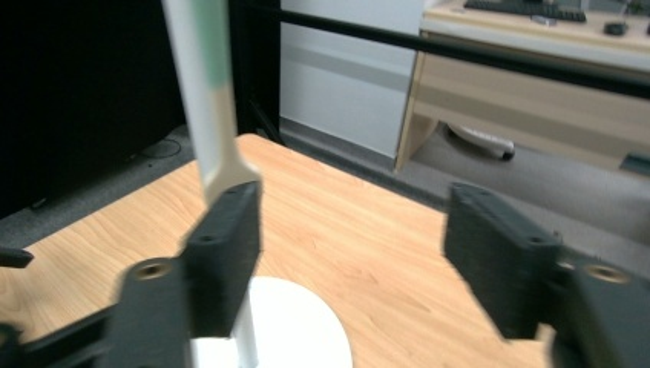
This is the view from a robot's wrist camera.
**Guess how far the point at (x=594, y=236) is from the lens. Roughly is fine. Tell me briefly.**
It's 142 cm away.

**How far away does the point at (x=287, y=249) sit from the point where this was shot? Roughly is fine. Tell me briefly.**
I'd say 48 cm.

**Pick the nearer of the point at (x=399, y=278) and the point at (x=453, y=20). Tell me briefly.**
The point at (x=399, y=278) is closer.

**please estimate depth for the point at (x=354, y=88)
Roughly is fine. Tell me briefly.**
165 cm from the camera.

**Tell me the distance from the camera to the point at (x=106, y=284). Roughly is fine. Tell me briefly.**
42 cm, roughly.

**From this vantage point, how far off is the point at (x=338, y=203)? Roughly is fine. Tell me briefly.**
56 cm or so.

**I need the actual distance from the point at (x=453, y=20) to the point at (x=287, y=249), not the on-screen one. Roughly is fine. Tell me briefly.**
The distance is about 117 cm.

